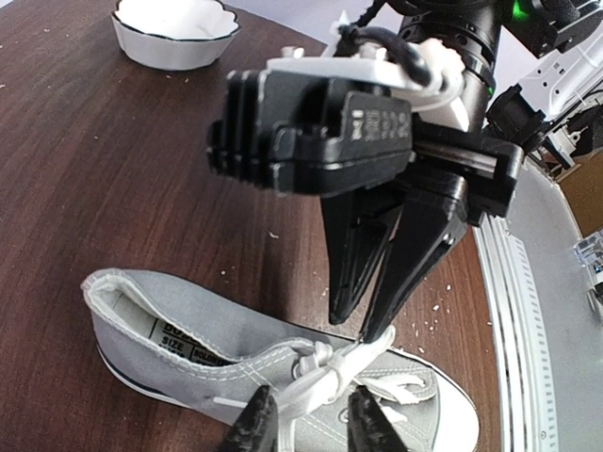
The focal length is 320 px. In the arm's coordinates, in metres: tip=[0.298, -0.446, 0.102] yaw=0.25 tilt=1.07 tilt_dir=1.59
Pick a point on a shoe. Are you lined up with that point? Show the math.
Shoe: pixel (181, 344)
Where the gripper would land if it went straight down: (293, 403)
Error right in the picture ≈ -0.044 m
Error up in the picture ≈ 0.024 m
Picture right, in the arm's axes = (cos(yaw), sin(yaw)) = (cos(0.25), sin(0.25)) = (0.969, 0.247)
Picture up, in the arm's axes = (-sin(yaw), cos(yaw)) = (-0.247, 0.969)
Move = error right · picture right + error up · picture up = -0.044 · (0.969, 0.247) + 0.024 · (-0.247, 0.969) = (-0.049, 0.012) m
Target = tip + move = (0.298, -0.446) + (-0.049, 0.012) = (0.249, -0.434) m
Distance to move = √((-0.049)² + 0.012²) = 0.050 m
Lined up (within 0.02 m)? 0.050 ≥ 0.02, so no
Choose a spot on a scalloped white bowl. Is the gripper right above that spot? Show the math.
Scalloped white bowl: pixel (198, 23)
Where the gripper would land if it went straight down: (293, 403)
Error right in the picture ≈ -0.127 m
Error up in the picture ≈ 0.378 m
Picture right, in the arm's axes = (cos(yaw), sin(yaw)) = (cos(0.25), sin(0.25)) = (0.969, 0.247)
Picture up, in the arm's axes = (-sin(yaw), cos(yaw)) = (-0.247, 0.969)
Move = error right · picture right + error up · picture up = -0.127 · (0.969, 0.247) + 0.378 · (-0.247, 0.969) = (-0.216, 0.335) m
Target = tip + move = (0.298, -0.446) + (-0.216, 0.335) = (0.082, -0.111) m
Distance to move = √((-0.216)² + 0.335²) = 0.399 m
Lined up (within 0.02 m)? 0.399 ≥ 0.02, so no
